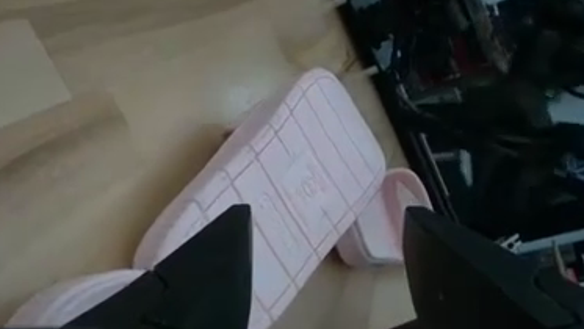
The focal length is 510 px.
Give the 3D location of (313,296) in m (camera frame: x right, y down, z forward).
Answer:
(0.016, 0.099, 0.385)

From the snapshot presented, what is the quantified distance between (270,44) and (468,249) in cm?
39.8

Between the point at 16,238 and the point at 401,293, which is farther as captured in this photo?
the point at 401,293

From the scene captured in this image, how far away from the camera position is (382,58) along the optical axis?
27.91 inches

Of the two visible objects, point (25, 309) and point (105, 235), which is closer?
point (25, 309)

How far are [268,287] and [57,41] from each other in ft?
0.522

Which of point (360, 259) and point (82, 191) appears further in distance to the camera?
point (360, 259)

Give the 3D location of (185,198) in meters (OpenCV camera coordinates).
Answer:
(-0.050, 0.016, 0.240)

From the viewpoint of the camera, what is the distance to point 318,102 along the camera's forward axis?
1.119 ft

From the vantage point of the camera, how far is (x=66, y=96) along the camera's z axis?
0.774ft

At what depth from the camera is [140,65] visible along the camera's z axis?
11.37 inches

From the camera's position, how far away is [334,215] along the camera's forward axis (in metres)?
0.312

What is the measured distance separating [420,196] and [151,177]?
38.6cm

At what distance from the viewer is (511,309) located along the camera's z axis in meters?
0.066

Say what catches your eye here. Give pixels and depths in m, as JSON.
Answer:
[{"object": "slide", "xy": [279, 190], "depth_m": 0.281}]

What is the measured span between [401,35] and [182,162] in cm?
50.3

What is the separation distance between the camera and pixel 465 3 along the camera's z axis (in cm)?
66.9

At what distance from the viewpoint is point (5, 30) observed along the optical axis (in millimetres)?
216
